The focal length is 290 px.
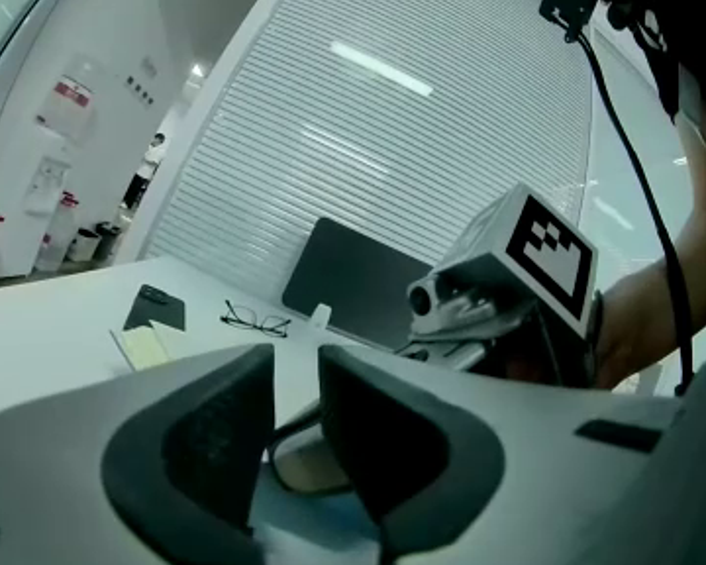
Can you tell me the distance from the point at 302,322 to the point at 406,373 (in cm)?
64.0

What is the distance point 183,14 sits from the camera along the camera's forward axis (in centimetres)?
145.8

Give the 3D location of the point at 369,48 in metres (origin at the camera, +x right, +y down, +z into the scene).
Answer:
(0.076, -0.677, 0.696)

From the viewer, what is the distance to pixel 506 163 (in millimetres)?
856

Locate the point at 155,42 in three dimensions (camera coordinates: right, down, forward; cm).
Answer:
(-144.9, -173.0, 139.0)

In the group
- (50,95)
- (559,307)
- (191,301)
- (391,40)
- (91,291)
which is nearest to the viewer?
(559,307)

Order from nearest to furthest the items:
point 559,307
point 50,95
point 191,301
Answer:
point 559,307
point 191,301
point 50,95

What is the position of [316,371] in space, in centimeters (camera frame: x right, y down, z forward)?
(-5.3, 14.0, 47.0)

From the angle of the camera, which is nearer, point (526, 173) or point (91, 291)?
point (91, 291)

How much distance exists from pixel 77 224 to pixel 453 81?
93.03 inches

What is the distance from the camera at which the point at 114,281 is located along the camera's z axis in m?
0.355

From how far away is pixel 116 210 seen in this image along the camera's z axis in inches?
81.35

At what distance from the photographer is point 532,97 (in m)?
0.854

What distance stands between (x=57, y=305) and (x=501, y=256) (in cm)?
38.2

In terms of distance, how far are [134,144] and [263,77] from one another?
2.048 m

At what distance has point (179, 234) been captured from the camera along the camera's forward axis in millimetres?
663

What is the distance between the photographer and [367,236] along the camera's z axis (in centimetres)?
78.3

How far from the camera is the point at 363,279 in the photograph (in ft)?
2.419

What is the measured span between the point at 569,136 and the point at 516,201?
1.160 meters

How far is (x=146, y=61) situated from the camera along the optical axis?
1434mm

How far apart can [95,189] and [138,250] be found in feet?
5.930

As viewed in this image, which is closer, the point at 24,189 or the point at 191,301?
the point at 191,301

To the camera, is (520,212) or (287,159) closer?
(520,212)
